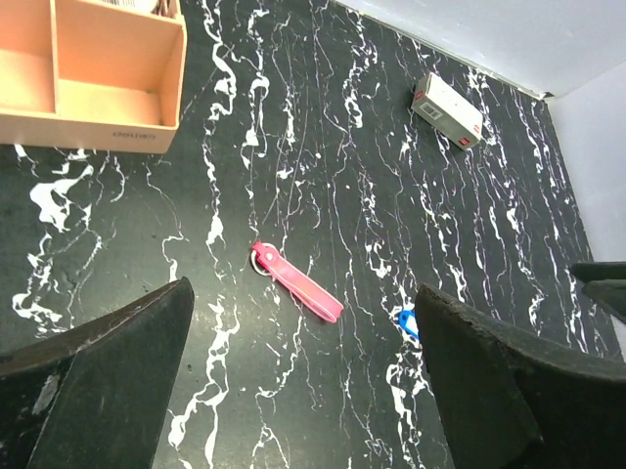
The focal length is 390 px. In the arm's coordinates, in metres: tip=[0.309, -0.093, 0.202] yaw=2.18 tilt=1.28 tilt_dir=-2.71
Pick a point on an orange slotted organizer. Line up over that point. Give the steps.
Orange slotted organizer: at (97, 78)
Where the gripper would land: (177, 332)
Offset right in the image ≈ -0.094 m
Offset up in the image ≈ 0.199 m
Image right, in the arm's axes = (cos(yaw), sin(yaw)) = (cos(2.18), sin(2.18)) = (-0.572, 0.820)
Image up, in the arm's axes = (-sin(yaw), cos(yaw)) = (-0.820, -0.572)
Move = offset right * image right + offset up * image up = -0.094 * (-0.572, 0.820) + 0.199 * (-0.820, -0.572) = (-0.109, -0.191) m
Target = tip + move = (0.309, -0.093) + (-0.109, -0.191) = (0.200, -0.284) m
Length of the move = sqrt((-0.109)^2 + (-0.191)^2) = 0.220 m
Lined up to begin with (within 0.02 m)? 0.220 >= 0.02, so no
